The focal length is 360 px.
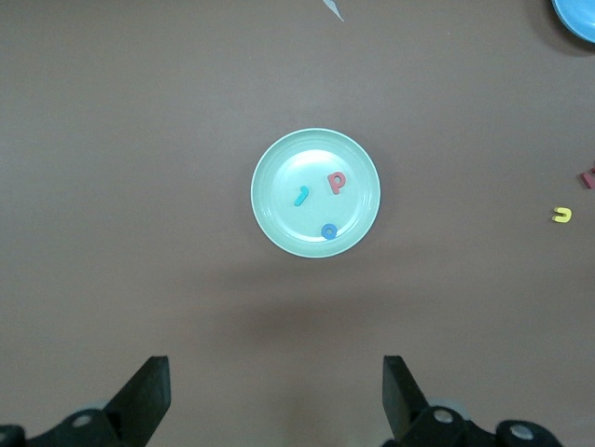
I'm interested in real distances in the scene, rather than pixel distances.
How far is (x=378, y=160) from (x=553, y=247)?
1.066ft

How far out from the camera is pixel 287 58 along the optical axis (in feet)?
1.802

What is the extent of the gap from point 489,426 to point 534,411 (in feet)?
0.274

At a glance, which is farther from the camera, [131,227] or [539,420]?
[539,420]

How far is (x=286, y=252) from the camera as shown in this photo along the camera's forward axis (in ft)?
1.934

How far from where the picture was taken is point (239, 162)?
0.571 m

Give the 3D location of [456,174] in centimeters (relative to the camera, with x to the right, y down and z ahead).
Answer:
(25.3, -7.7, 57.0)

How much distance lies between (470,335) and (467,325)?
0.020 metres

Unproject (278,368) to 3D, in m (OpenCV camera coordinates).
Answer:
(-0.033, 0.248, 0.617)

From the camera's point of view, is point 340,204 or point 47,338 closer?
point 340,204

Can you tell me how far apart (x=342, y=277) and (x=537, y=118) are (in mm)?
395

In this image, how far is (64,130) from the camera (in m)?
0.567

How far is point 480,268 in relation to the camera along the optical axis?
1.936ft

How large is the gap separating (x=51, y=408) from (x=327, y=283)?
1.753ft

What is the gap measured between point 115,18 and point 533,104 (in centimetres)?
65.3

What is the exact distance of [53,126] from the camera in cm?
56.6

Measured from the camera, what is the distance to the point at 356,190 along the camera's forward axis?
569 millimetres

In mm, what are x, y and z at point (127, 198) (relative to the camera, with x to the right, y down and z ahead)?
(-273, -40, 580)

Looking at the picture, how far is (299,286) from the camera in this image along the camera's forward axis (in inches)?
23.51

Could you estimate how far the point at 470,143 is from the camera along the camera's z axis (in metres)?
0.564

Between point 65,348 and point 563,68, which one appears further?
point 65,348
